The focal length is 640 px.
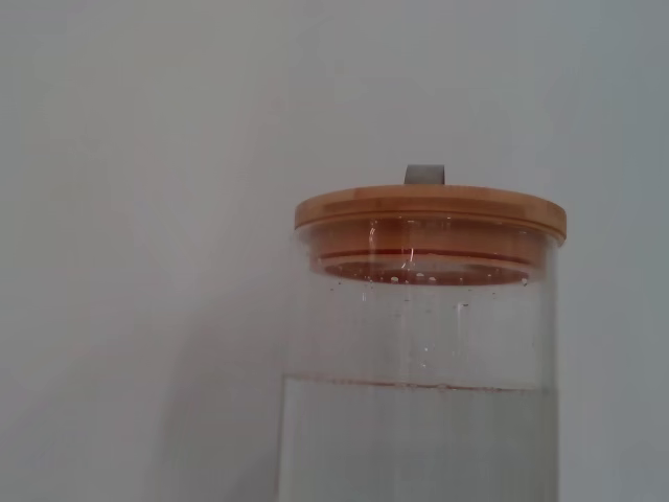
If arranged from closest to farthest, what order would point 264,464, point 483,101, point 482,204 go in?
point 482,204 < point 264,464 < point 483,101

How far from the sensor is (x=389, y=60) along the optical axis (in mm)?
485

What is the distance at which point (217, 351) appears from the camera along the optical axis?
16.36 inches

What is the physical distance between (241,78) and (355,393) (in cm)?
26.4

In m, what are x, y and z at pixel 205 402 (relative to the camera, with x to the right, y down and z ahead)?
(-0.078, 0.095, 0.408)

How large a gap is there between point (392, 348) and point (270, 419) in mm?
156

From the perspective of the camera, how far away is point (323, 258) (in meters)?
0.32

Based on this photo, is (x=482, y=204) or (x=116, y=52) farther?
(x=116, y=52)

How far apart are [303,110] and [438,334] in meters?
0.23

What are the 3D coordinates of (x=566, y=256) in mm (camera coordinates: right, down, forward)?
(177, 2, 477)

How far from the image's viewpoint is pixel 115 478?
388mm

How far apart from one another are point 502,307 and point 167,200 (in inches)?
9.35

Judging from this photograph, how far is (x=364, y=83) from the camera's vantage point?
47.7 cm

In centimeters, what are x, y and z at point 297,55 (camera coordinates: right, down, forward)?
(-2.2, -14.6, 47.2)

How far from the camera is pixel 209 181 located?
1.437 ft

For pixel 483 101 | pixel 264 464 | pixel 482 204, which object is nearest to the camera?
pixel 482 204

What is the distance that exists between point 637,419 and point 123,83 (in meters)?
0.43

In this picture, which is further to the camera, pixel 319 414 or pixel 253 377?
pixel 253 377

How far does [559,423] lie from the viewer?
17.80 inches

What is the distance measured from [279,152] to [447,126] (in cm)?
13.0

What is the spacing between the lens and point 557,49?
1.686 feet

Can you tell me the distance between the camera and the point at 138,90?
442mm
